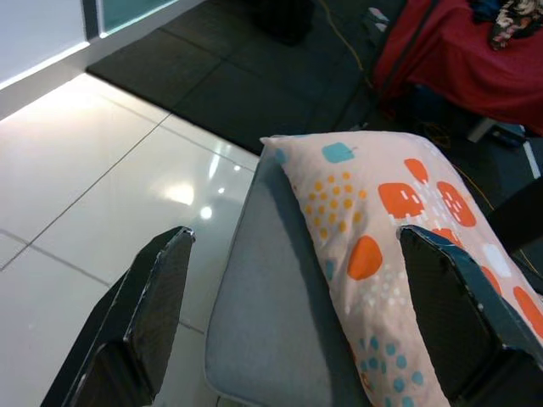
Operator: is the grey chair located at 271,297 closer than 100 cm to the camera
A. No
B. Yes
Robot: B
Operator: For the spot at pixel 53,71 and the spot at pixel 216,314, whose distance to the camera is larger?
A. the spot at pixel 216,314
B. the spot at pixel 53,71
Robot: B
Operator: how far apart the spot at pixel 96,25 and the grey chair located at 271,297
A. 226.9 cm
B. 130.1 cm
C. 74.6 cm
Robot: B
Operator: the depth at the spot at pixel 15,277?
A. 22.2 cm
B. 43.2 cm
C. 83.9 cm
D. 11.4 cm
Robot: C
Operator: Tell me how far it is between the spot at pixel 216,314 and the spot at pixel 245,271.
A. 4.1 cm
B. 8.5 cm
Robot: B
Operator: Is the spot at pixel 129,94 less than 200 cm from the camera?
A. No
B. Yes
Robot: B
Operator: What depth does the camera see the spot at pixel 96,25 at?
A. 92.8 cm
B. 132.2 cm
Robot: B
